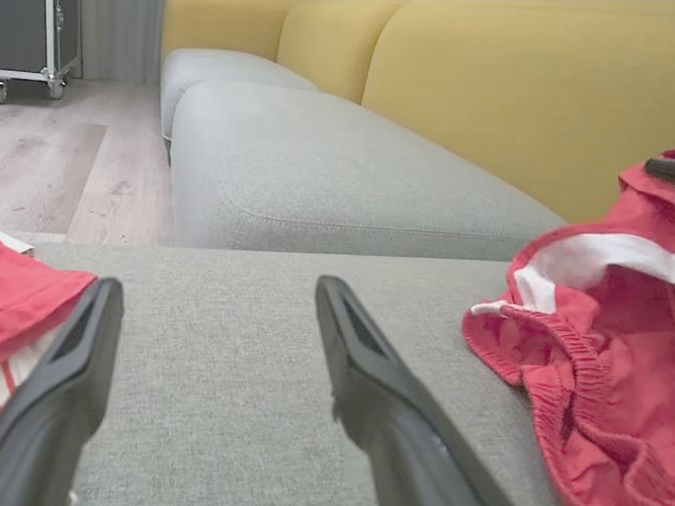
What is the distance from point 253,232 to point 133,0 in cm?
306.6

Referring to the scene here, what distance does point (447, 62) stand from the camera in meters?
1.256

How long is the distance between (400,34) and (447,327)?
1320 millimetres

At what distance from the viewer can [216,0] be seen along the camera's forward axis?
242.7cm

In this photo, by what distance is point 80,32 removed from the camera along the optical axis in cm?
276.1

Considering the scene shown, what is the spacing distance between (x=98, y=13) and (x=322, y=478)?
137.29 inches

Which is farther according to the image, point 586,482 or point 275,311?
point 275,311

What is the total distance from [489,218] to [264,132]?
1.318ft

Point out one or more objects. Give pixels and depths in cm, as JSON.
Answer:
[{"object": "yellow backrest", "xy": [581, 79], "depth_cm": 90.9}, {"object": "shorts", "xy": [660, 393], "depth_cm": 28.4}]

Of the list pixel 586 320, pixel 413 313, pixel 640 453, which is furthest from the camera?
pixel 413 313

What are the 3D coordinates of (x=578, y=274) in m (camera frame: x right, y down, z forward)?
(0.146, 0.014, 0.349)

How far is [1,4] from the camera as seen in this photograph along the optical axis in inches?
73.82

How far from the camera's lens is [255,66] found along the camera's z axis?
1.998m

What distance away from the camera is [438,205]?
736 mm

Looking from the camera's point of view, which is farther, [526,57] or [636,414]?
[526,57]

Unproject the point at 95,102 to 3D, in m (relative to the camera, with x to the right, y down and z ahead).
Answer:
(-1.253, -0.801, 2.398)

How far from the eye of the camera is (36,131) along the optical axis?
5.888ft

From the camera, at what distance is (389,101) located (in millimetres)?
1499
